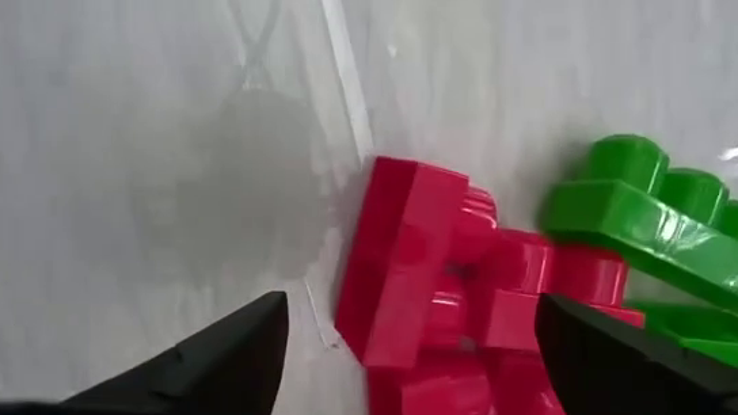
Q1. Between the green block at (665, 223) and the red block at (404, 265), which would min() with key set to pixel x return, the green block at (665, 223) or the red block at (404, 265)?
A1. the red block

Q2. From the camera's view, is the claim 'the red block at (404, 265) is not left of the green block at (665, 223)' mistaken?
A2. yes

